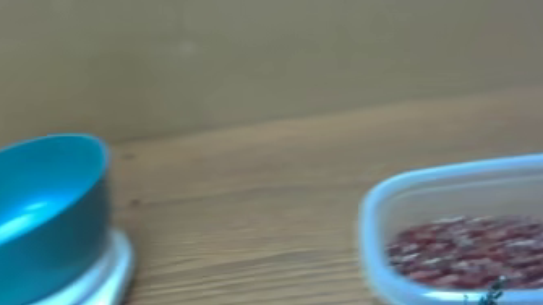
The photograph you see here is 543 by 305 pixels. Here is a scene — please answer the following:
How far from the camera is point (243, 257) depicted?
41.7 centimetres

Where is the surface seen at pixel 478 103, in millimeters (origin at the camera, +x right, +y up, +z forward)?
(210, 51, 572)

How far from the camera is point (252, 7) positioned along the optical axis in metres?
0.57

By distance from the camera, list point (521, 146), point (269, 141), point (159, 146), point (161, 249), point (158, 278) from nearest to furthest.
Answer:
point (158, 278) → point (161, 249) → point (521, 146) → point (269, 141) → point (159, 146)

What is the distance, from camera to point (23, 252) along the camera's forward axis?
12.27 inches

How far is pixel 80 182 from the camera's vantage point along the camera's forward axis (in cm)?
43.3

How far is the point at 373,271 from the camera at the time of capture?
0.905 ft

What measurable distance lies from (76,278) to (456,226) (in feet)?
0.82

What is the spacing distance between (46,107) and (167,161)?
19.7 centimetres

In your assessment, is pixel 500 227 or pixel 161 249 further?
pixel 161 249

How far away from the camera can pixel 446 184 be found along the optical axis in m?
0.34

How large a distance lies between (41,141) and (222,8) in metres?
0.25

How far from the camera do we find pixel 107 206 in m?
0.38

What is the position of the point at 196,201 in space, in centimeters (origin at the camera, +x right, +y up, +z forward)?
(-7.3, -4.7, 50.2)

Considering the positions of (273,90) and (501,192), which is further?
(273,90)

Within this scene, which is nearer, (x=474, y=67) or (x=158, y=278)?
(x=158, y=278)

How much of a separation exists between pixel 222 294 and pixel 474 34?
38.3 cm

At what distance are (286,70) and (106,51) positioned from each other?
215 millimetres

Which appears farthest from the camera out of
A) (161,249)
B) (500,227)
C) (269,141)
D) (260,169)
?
(269,141)

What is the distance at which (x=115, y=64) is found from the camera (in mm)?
618

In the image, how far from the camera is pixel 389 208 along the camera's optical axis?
0.33 meters

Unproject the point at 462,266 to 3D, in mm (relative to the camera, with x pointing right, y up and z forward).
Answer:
(101, -61, 300)

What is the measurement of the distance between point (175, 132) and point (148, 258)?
0.25m
